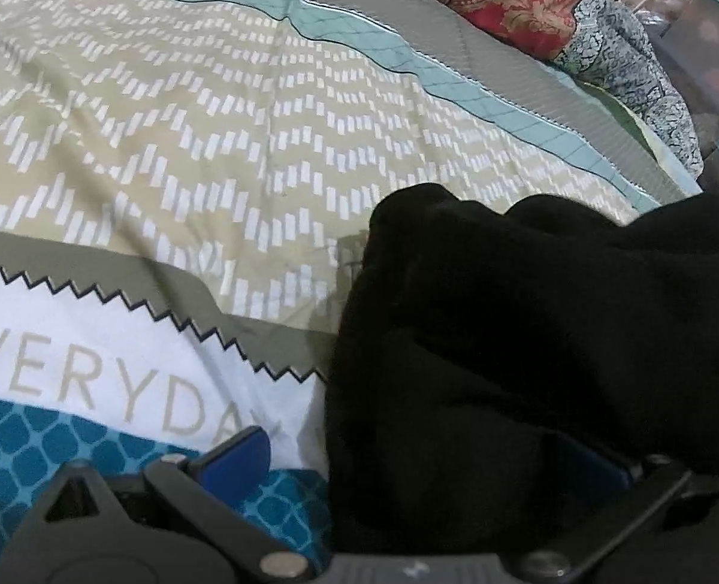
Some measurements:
Distance from pixel x=274, y=366 to pixel x=623, y=58? (in m)
About 0.85 m
Any idea how far pixel x=497, y=97 is from pixel x=670, y=16? (in m)
About 1.28 m
Hey, which is nearer the camera, pixel x=274, y=366 or pixel x=623, y=58?
Pixel x=274, y=366
i need the depth for pixel x=510, y=252
(in m)
About 0.13 m
Pixel x=497, y=97 and pixel x=670, y=16: which is further from the camera?
Pixel x=670, y=16
Estimate the camera's range to pixel x=224, y=318. (in m)
About 0.15 m
